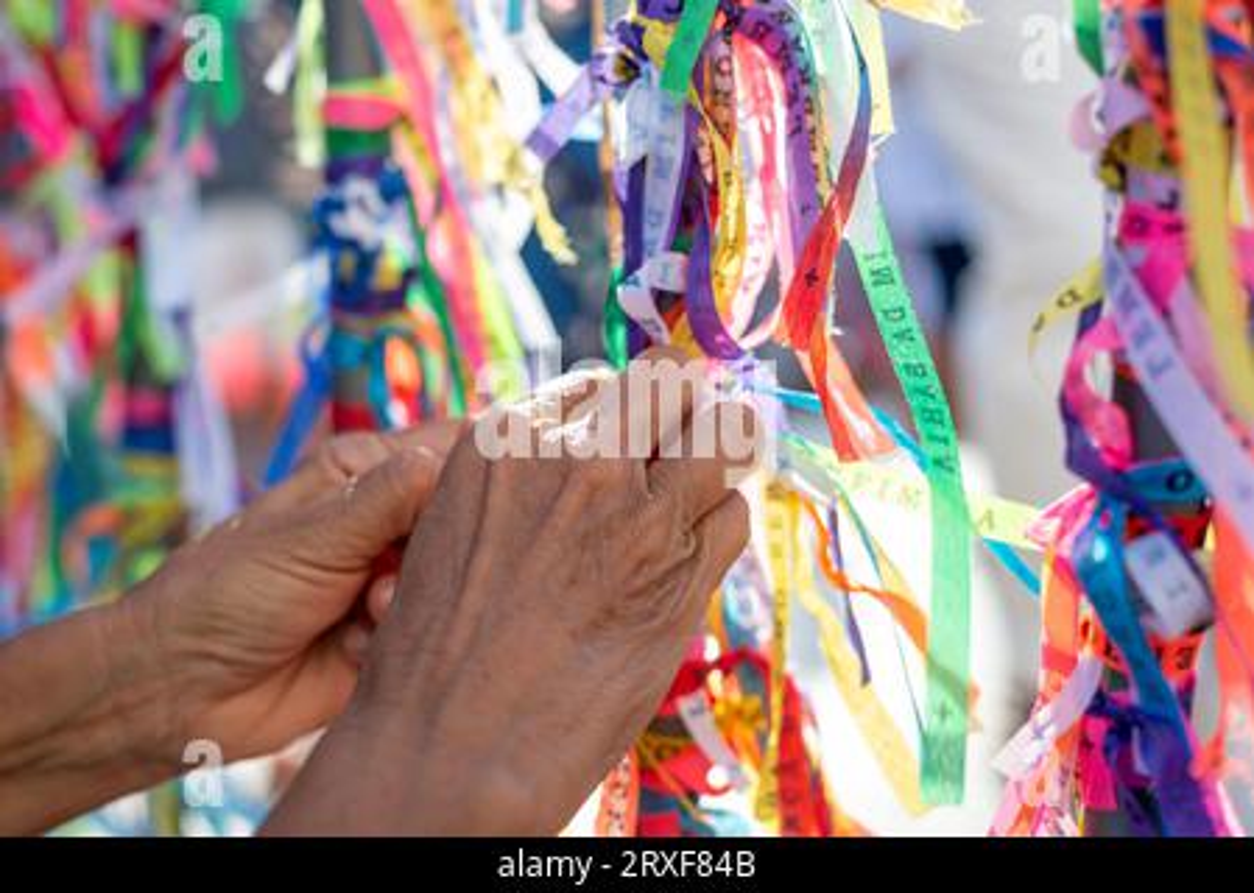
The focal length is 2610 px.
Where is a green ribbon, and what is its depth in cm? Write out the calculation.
Pixel: (939, 517)
Opposite edges: (878, 210), (962, 796)
Size in the image = √((962 - 878)² + (796 - 210)²) = 592 px
True size ≈ 17.0 cm
Distance = focal length × true size / size in the image = 2610 × 17.0 / 592 = 74.9 cm
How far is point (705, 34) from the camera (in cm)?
78.9
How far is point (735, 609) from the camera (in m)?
0.892
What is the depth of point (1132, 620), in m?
0.689
